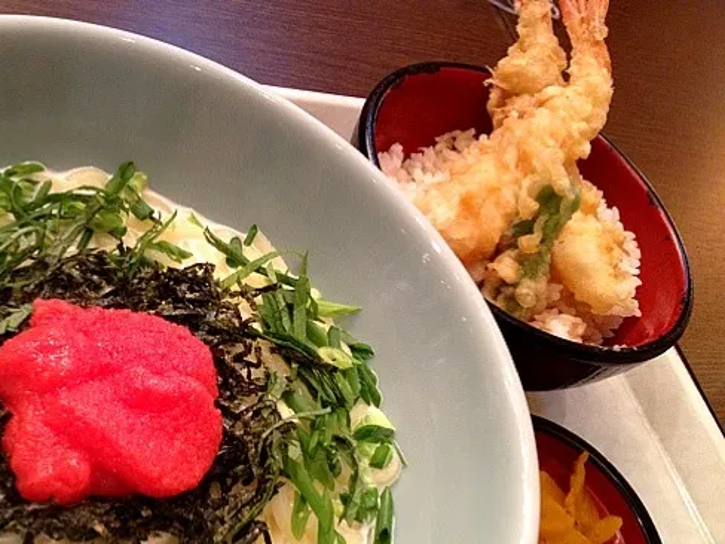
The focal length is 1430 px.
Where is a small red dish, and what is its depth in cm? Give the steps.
Location: (606, 167)
Edges: (395, 72), (666, 348)
Size in the image = √((666 − 395)² + (348 − 72)²) = 387 px
Physical size ≈ 12.8 cm
Distance = focal length × physical size ÷ size in the image = 1430 × 12.8 ÷ 387 = 47.3 cm
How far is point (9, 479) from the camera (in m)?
0.33
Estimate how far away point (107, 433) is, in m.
0.32
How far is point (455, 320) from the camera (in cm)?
37.5
